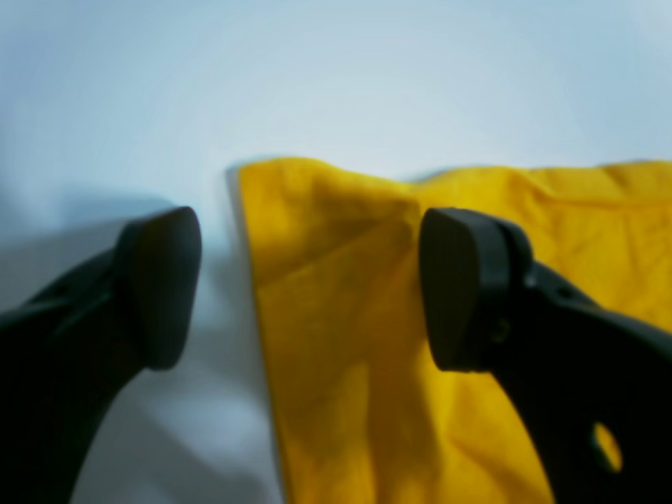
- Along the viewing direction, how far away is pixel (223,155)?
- Approx. 114 mm
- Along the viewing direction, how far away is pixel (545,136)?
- Approx. 138 mm
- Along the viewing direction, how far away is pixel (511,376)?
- Approx. 82 mm
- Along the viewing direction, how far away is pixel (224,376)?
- Approx. 109 mm
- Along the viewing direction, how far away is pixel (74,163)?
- Approx. 106 mm
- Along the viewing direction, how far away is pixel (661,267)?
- Approx. 134 mm
